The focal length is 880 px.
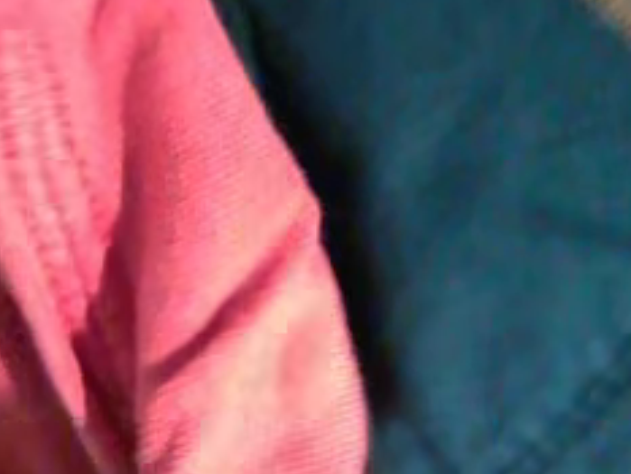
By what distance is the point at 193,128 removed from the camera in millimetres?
105

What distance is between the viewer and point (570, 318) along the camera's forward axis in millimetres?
122

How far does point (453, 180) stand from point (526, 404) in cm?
3.1

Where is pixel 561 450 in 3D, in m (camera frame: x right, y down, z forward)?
(0.032, 0.028, 0.125)

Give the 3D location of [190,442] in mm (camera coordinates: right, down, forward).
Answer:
(-14, 23, 99)

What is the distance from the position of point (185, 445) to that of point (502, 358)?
0.149ft

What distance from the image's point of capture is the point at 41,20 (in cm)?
10.2

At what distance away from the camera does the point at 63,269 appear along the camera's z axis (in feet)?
0.336

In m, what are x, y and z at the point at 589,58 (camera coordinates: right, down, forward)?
(0.035, -0.023, 0.122)

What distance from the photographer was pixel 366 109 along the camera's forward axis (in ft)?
0.384

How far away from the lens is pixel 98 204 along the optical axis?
10.4cm

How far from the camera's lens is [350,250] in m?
0.119

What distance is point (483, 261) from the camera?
12.0 centimetres

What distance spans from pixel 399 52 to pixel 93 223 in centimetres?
4.5

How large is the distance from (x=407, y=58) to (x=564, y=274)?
0.035m

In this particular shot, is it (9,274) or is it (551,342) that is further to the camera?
(551,342)

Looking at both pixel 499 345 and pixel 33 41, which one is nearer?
pixel 33 41

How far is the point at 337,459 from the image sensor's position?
0.113m

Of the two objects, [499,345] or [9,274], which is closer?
[9,274]

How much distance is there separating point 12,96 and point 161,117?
0.018 m

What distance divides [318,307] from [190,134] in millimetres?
27
